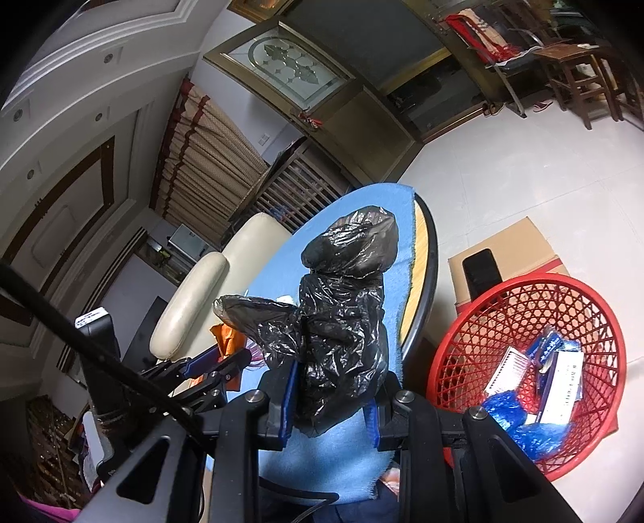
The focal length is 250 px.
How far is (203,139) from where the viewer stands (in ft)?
8.886

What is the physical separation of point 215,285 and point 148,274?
405.9 cm

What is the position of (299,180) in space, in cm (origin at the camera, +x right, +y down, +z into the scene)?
(-25.5, -101.4, 229.2)

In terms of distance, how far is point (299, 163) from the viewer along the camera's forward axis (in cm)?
212.0

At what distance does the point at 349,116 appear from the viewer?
1.816 m

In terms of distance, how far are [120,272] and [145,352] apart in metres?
1.611

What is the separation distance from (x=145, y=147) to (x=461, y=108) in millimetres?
4308

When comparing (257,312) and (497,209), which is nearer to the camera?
(257,312)

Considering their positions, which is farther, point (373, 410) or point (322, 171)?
point (322, 171)

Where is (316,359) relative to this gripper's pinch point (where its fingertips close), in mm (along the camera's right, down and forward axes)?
(-5, -5, -29)

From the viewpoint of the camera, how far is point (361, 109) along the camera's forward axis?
1.852m

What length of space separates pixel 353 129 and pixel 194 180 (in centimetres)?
279.7

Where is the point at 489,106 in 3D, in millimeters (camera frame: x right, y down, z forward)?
(1543, -1660, 1492)

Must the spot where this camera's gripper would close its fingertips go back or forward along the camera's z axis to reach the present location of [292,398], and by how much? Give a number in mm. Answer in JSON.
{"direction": "back", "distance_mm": 44}

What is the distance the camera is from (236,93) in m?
2.168

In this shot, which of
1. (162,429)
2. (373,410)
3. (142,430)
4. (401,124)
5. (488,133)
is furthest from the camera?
(401,124)

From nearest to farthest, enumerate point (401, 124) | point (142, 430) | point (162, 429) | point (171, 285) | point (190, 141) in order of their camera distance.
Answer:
point (162, 429) < point (142, 430) < point (401, 124) < point (190, 141) < point (171, 285)

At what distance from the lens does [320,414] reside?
92 mm

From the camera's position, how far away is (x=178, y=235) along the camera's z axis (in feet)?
13.337

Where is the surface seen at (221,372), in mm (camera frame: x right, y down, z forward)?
(-92, 79, 196)

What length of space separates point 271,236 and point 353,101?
1.619 metres

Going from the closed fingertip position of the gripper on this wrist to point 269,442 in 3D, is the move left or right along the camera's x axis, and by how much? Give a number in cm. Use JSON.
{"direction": "left", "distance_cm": 1.9}

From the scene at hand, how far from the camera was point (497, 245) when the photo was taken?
1.452 feet

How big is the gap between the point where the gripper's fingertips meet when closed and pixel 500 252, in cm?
48.2

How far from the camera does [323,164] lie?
2.182 m

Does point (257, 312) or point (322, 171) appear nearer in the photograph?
point (257, 312)

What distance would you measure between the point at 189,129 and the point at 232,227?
170.3 centimetres
